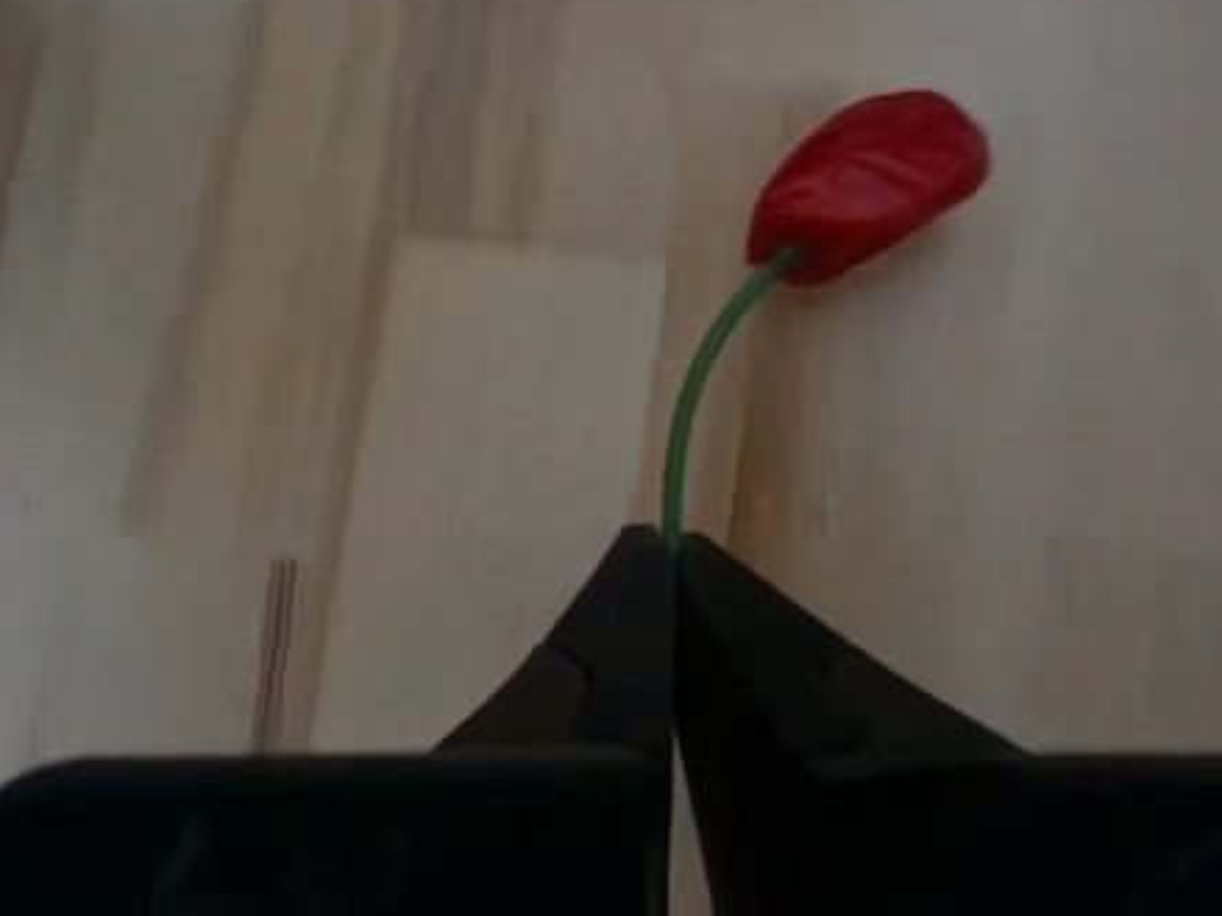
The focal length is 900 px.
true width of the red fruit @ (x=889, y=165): 1.8 cm
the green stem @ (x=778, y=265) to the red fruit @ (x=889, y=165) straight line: 1.8 cm
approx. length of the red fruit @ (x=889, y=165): 3.1 cm
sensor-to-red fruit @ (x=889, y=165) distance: 11.2 cm
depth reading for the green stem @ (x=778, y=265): 12.0 cm
